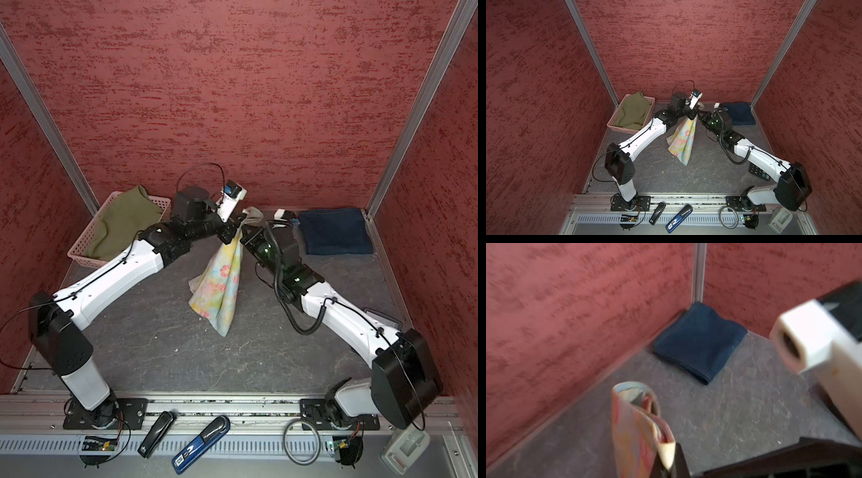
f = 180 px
Given the surface at (606,338) and the surface at (687,440), return the one farther from the camera.
=> surface at (606,338)
Given the dark blue skirt at pixel (697,341) and the surface at (620,254), return the one farther from the camera.
=> dark blue skirt at pixel (697,341)
Given the surface at (717,343) and the surface at (597,261), return the one farther from the camera.
=> surface at (717,343)
Given the surface at (807,402) and the surface at (504,356), return the one farther from the camera.
=> surface at (807,402)
How much is the distance from the surface at (597,261) to the surface at (717,343)? Give it in centimeters. Round it. Leave out the unit.
=> 37
Could you work out the distance between the dark blue skirt at pixel (697,341) and the surface at (504,356)? Give it in centimeters. Round it. Leave out the unit.
=> 45
